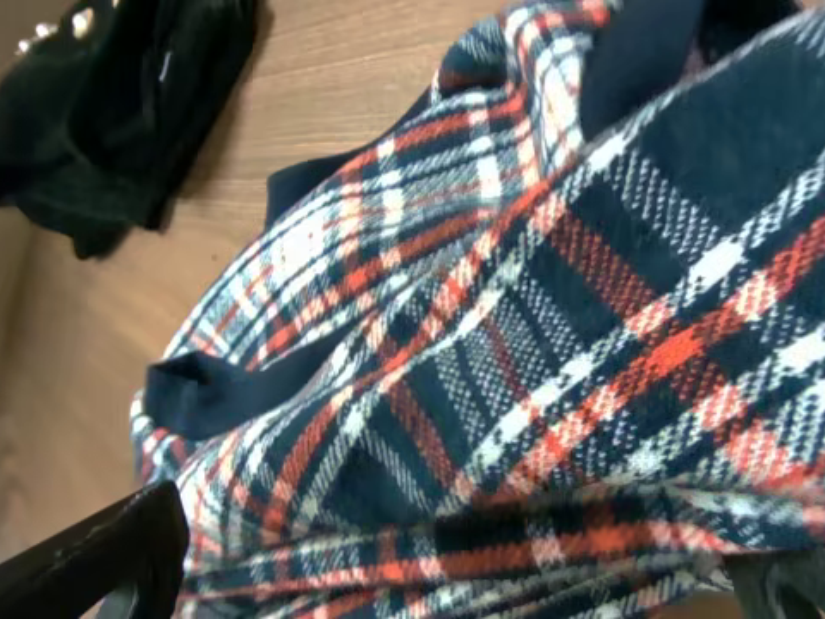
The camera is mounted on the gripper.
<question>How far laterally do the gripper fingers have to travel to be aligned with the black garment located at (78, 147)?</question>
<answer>249 millimeters left, more or less.</answer>
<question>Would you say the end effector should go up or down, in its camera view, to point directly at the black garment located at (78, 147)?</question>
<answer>It has to go up to point at the black garment located at (78, 147).</answer>
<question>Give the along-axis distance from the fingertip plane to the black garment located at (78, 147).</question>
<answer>I'd say 288 millimeters.</answer>
